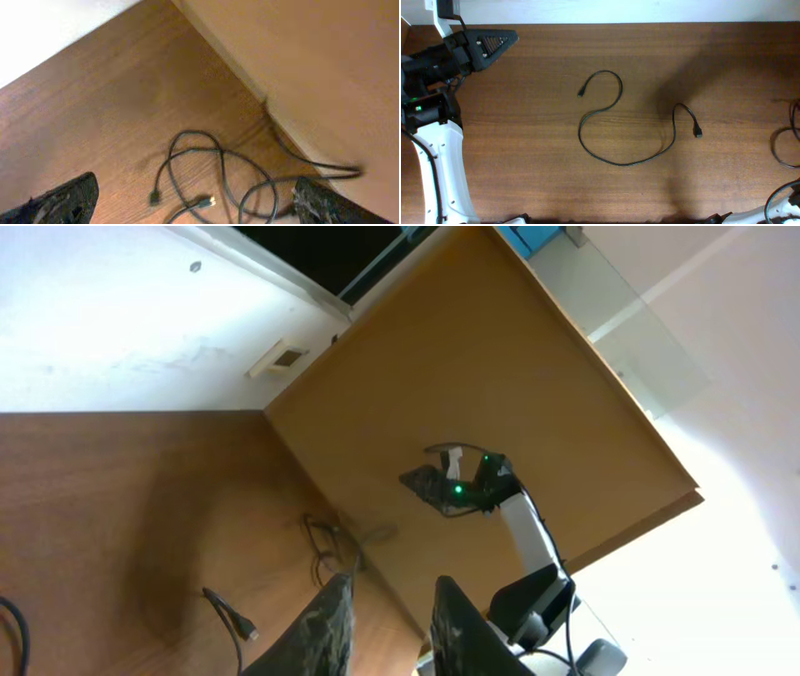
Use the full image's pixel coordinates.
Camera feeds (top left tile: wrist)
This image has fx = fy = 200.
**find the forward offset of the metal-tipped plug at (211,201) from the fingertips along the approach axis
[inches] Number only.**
6.8

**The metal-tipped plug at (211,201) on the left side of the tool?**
nope

